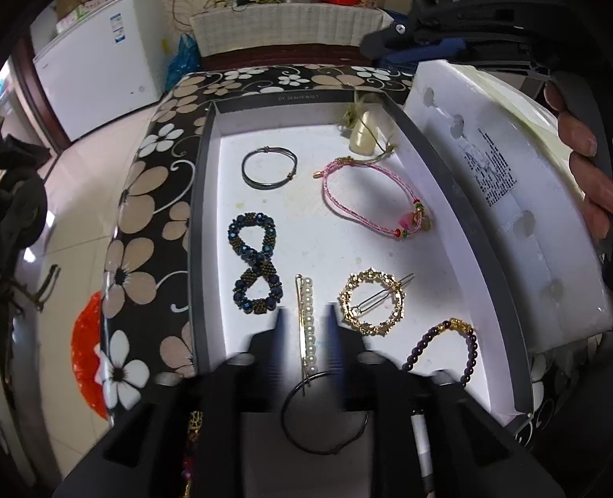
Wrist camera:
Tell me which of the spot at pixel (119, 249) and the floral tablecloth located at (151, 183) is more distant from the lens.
The floral tablecloth located at (151, 183) is deeper.
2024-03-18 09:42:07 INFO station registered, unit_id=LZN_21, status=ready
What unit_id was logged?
The logged unit_id is LZN_21.
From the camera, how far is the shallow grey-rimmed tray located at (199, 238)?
The shallow grey-rimmed tray located at (199, 238) sits about 0.120 m away.
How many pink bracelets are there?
Just one.
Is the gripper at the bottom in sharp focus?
No, the gripper at the bottom looks blurry.
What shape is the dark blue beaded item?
A figure eight.
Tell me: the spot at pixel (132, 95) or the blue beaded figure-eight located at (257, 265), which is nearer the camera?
The blue beaded figure-eight located at (257, 265) is the nearer one.
